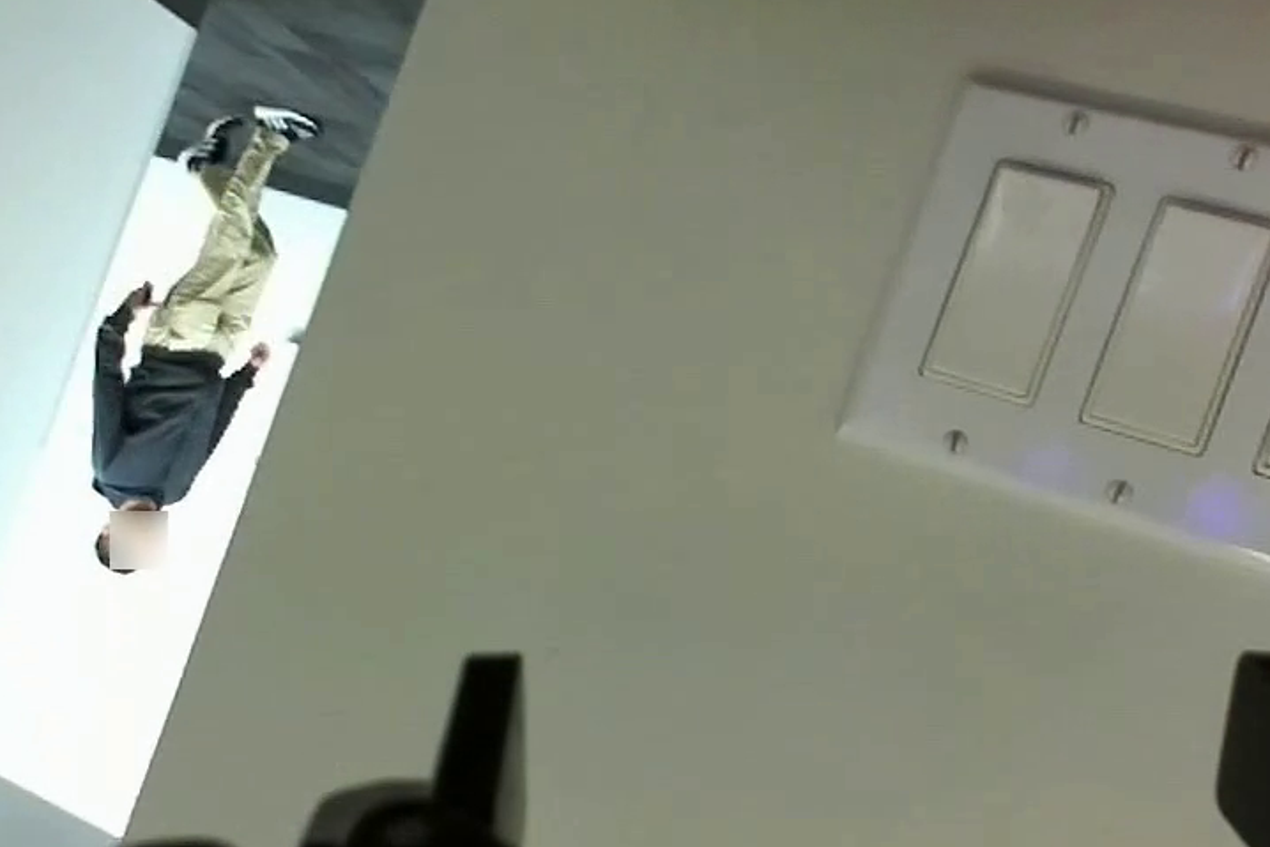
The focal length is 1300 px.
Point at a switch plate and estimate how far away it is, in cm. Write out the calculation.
Location: (1269, 358)
Edges: (1144, 534), (1269, 125)
Size in pixels = sqrt((1269 - 1144)**2 + (534 - 125)**2) = 428 px
True size ~ 11.8 cm
Depth = focal length * true size / size in pixels = 1300 * 11.8 / 428 = 35.8 cm
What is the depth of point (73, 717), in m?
3.812
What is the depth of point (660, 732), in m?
0.394
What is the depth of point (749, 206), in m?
0.402
